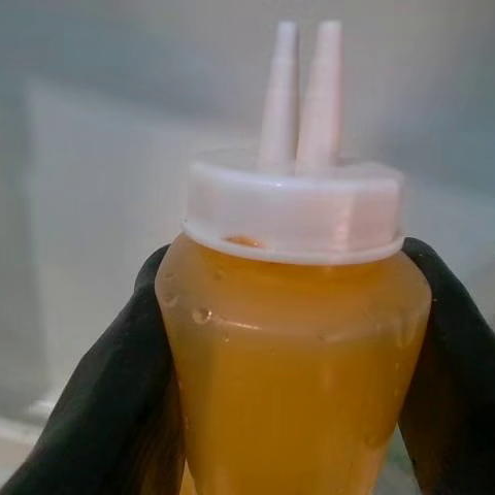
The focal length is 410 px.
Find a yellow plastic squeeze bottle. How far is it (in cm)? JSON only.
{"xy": [263, 257], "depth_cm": 5.8}
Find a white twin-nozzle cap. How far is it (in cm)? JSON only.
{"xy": [295, 203], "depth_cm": 5.7}
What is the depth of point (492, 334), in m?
0.061
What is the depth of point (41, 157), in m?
0.171
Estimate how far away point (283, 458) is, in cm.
6.3
